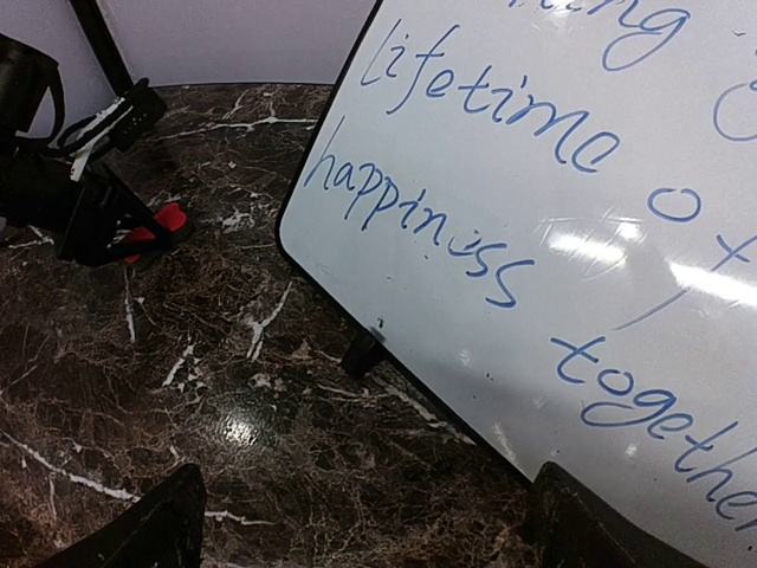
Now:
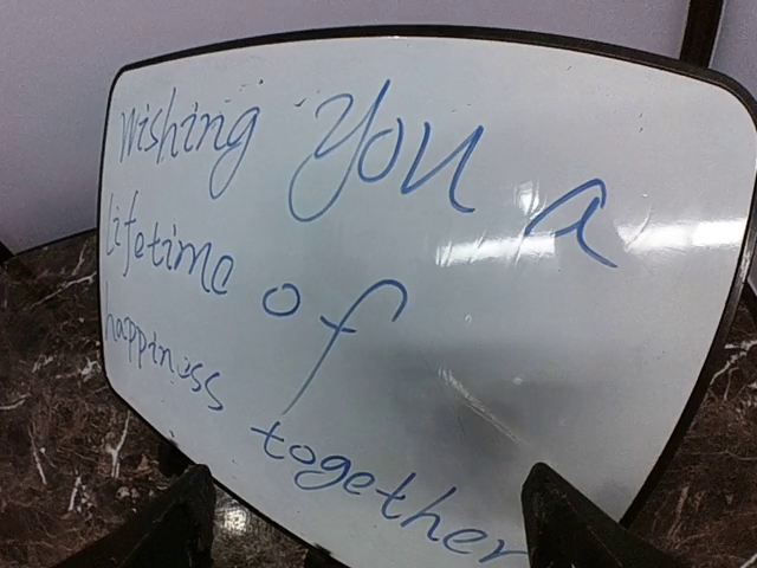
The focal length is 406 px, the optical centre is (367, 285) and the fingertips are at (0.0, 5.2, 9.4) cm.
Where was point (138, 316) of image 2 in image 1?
[398, 165]
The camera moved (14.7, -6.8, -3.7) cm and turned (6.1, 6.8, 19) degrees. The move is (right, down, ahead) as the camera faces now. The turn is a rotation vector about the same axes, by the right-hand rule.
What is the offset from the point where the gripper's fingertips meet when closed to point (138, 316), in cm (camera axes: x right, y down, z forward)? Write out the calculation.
Same point in image 1: (398, 165)
Lens distortion: too large to triangulate
Depth ≈ 27.9 cm
Right of the camera ≈ -17.7 cm
Down from the camera ≈ 2.4 cm
From the fingertips = (right, down, depth) - fingertips = (-17.7, 2.4, 27.9) - (0.0, 5.2, 9.4) = (-17.7, -2.8, 18.5) cm
Between the fingers? no
